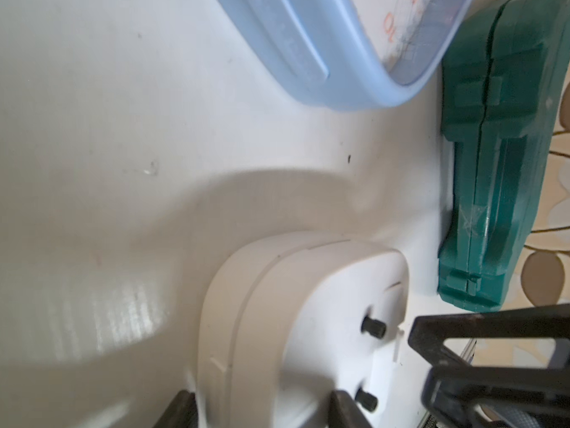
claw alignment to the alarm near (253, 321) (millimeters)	left: 3, up: 34
